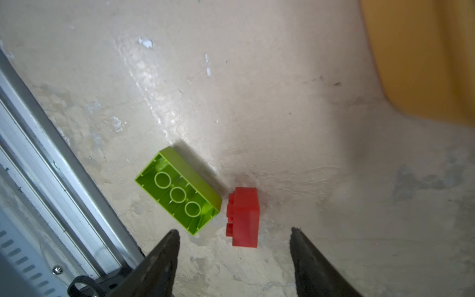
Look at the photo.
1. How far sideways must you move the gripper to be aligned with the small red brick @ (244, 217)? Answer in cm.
0.8 cm to the right
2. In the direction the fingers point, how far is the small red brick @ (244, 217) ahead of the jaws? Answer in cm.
2.6 cm
